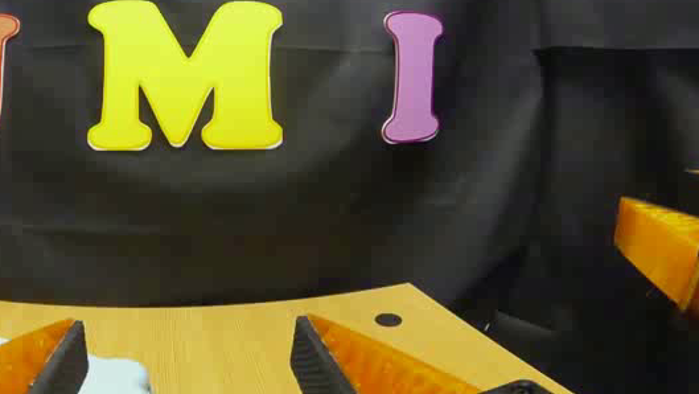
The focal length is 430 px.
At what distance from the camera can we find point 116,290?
0.647 meters

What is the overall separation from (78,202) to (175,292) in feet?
0.838

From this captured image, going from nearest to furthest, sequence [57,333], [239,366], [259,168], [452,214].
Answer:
[57,333]
[239,366]
[259,168]
[452,214]

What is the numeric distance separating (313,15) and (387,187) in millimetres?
384

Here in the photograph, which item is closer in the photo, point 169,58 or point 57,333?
point 57,333

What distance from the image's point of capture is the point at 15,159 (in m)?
0.521

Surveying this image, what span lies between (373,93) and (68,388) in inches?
28.45

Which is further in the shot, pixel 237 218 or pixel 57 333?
pixel 237 218

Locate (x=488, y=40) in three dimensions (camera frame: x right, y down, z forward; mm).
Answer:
(333, -363, 840)

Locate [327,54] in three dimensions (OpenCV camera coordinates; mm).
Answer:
(-29, -280, 702)

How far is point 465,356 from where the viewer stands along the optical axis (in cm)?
65.5

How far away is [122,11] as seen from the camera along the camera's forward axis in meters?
0.544

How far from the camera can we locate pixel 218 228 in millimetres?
696

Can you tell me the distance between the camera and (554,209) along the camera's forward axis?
0.902m

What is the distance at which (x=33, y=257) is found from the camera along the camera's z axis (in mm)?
568

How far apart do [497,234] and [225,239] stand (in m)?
0.601

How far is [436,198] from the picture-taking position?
2.815ft
